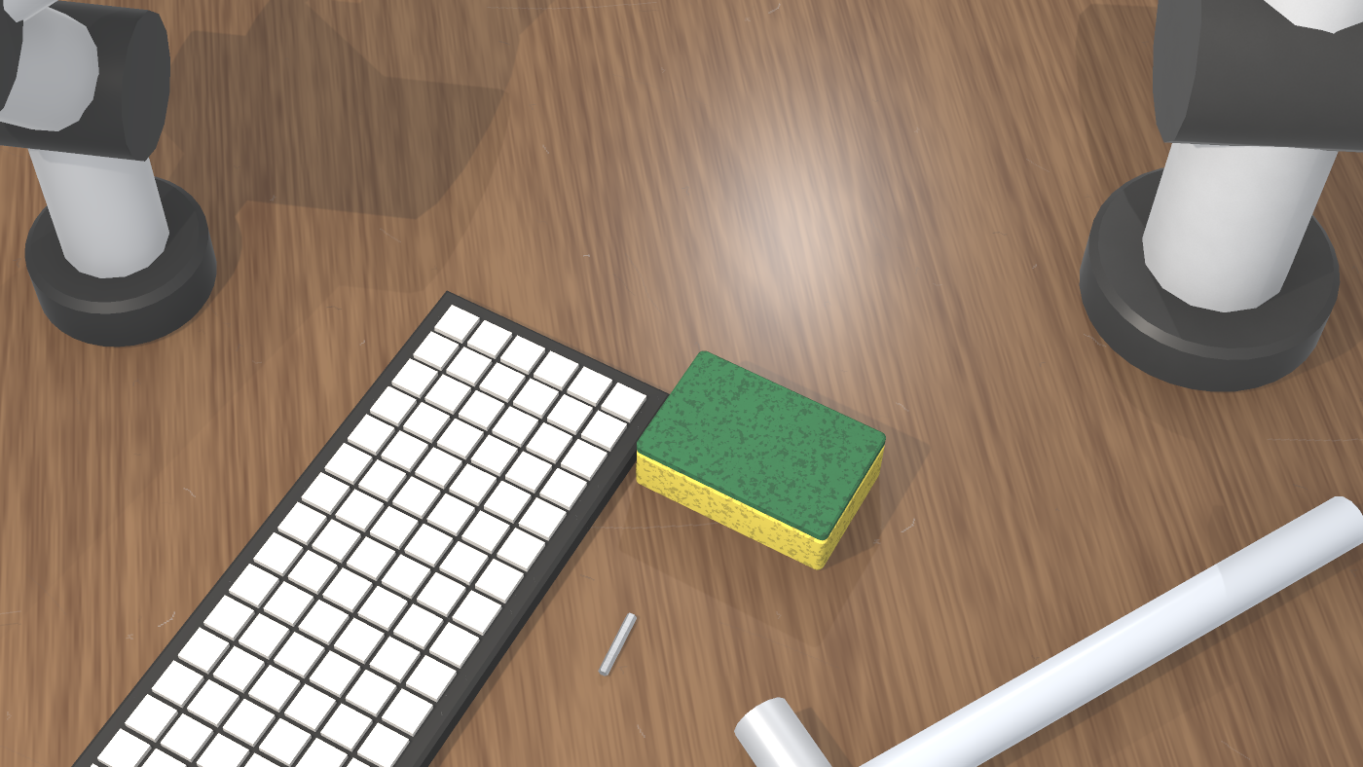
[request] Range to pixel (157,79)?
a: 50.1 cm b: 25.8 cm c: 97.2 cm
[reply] c
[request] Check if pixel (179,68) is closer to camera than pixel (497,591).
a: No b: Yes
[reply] a
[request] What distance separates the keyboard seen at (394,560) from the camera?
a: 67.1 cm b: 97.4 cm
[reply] b
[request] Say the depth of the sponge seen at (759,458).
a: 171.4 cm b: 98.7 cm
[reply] b
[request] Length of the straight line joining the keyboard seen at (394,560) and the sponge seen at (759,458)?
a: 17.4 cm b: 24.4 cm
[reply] a
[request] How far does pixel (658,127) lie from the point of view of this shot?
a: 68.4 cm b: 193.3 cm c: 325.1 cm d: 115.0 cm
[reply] d
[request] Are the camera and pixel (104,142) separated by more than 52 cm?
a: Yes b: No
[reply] a
